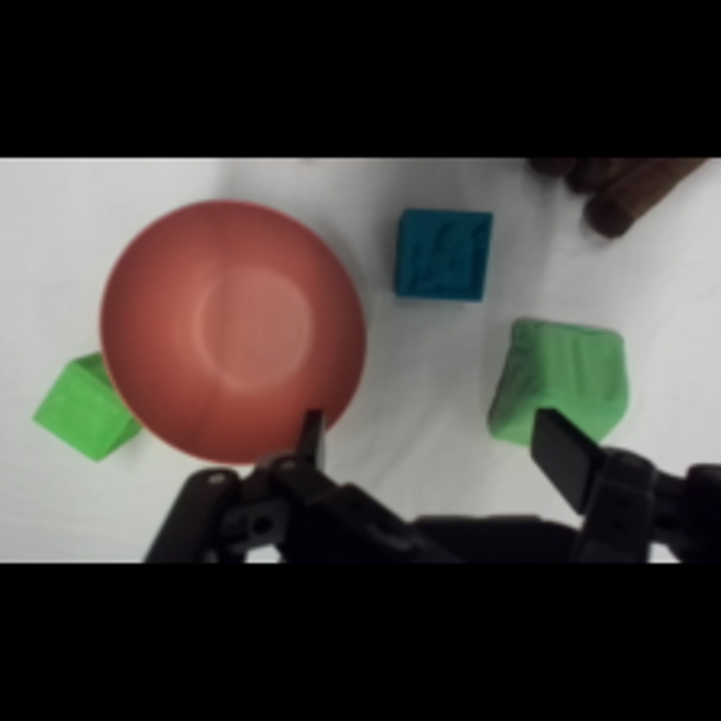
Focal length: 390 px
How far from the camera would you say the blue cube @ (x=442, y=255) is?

The estimated depth of the blue cube @ (x=442, y=255) from the camera is 25.1cm.

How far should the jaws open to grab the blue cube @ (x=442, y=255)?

The true width of the blue cube @ (x=442, y=255) is 5.8cm.

